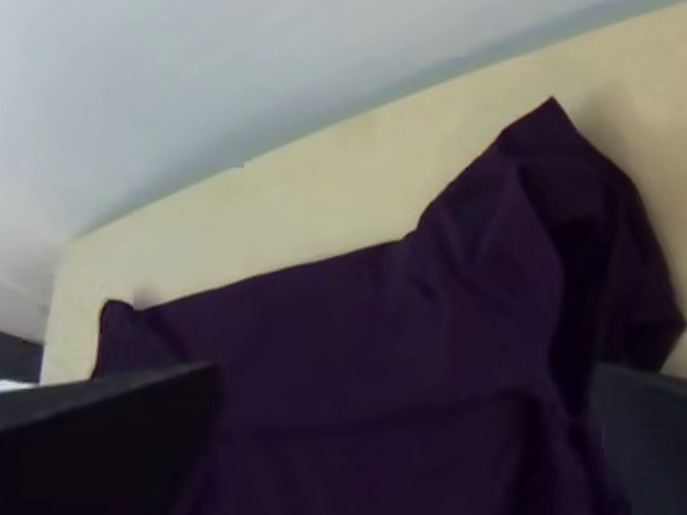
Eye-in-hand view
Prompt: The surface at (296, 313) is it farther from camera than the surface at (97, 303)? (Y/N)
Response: N

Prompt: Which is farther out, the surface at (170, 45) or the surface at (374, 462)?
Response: the surface at (170, 45)

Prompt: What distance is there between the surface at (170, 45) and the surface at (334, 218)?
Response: 20.6 cm

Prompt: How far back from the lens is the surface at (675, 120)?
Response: 30.8 cm

